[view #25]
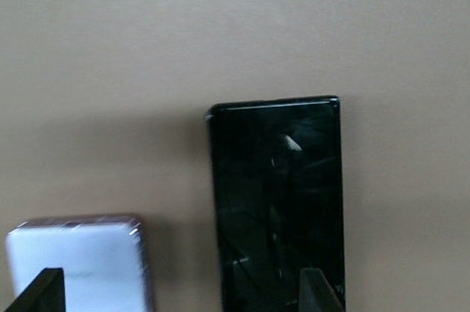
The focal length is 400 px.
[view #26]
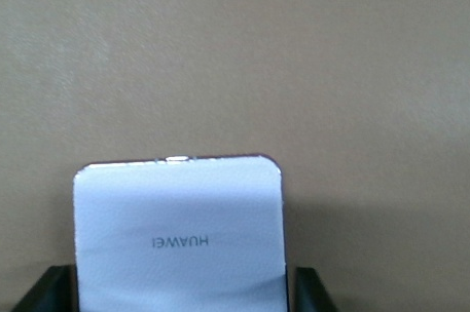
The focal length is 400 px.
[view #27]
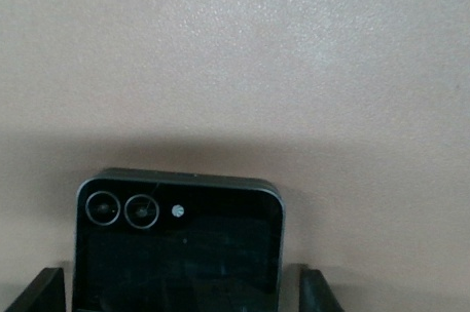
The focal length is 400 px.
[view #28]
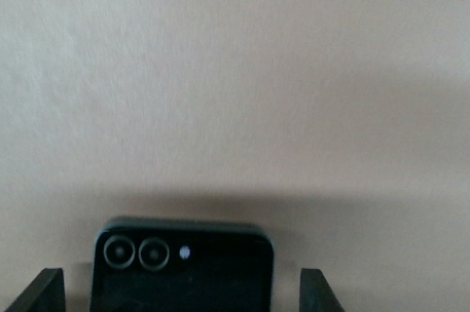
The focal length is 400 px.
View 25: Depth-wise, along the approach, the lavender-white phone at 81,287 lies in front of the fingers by 6cm.
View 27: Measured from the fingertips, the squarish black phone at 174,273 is 3cm away.
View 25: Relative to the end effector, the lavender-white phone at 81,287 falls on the left.
